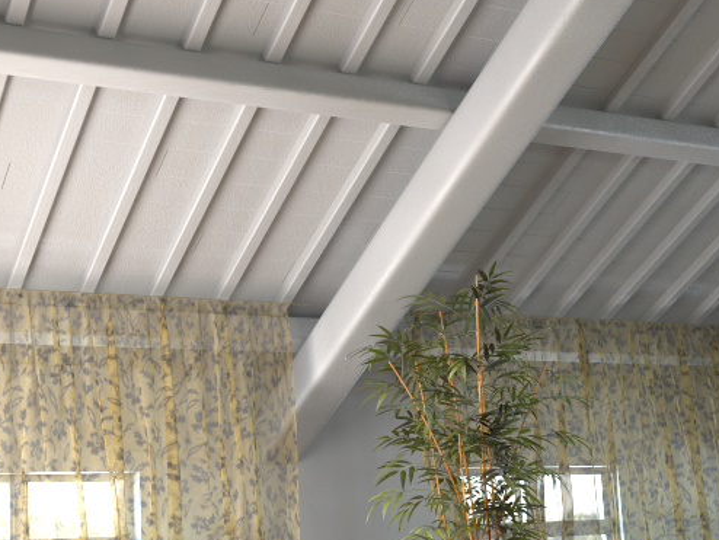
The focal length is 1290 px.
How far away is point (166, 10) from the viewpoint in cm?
605

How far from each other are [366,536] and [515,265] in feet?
6.96

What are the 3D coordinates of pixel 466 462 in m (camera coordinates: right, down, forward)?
(0.59, 1.06, 7.07)

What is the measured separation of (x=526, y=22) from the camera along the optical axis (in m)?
6.25

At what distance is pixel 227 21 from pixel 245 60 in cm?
21

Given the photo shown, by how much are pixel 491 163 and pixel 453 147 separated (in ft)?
0.70

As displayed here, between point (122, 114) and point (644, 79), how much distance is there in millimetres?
2954

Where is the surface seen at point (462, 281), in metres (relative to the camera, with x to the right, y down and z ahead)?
(0.67, 0.08, 8.54)

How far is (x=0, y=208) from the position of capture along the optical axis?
6.77 m

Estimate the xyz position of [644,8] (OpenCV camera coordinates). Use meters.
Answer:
(1.49, -1.37, 6.95)

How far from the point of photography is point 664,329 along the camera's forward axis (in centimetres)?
1362

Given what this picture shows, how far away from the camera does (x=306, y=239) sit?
25.3 ft

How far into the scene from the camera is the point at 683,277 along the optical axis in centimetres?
923

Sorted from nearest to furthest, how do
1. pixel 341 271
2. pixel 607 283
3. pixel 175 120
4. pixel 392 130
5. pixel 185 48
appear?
pixel 185 48
pixel 175 120
pixel 392 130
pixel 341 271
pixel 607 283

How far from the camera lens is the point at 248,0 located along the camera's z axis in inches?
242

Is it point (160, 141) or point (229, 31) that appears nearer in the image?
point (229, 31)

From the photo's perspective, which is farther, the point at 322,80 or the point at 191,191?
the point at 191,191

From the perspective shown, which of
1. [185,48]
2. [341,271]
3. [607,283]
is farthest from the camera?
[607,283]

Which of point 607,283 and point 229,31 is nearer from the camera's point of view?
point 229,31

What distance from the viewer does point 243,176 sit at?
23.3 ft

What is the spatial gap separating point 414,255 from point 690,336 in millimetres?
7616

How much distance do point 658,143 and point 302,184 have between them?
6.72 ft

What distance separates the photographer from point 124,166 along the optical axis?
6.78 metres
